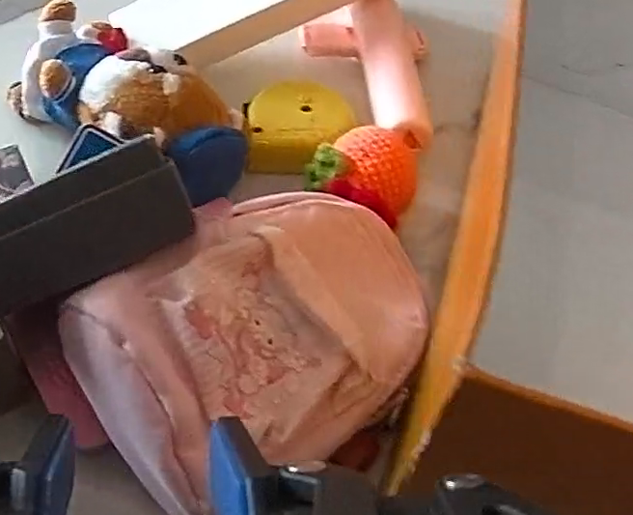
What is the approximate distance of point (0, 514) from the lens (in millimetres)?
81

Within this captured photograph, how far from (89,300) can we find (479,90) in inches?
9.94

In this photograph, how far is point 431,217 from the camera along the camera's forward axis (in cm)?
31.5

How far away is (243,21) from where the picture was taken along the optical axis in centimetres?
34.4

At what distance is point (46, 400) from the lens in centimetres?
21.6

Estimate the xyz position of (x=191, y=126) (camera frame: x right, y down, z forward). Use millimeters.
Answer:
(-50, -54, 289)

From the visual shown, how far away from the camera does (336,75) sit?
375 millimetres

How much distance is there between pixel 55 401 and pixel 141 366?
0.141 ft

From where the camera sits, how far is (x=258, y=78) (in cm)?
36.7

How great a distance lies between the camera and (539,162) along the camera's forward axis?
341 millimetres

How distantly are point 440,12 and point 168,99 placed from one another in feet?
0.705

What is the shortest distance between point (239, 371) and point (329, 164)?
0.114 m

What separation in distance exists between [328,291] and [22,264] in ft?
0.313

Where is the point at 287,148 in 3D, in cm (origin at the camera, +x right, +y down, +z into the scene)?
(-1.3, -4.9, 32.3)

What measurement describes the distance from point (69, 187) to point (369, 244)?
101mm

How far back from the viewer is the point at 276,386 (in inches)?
8.56

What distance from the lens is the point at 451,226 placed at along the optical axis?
12.29 inches

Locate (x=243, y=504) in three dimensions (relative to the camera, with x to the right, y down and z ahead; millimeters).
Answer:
(-9, 34, 95)
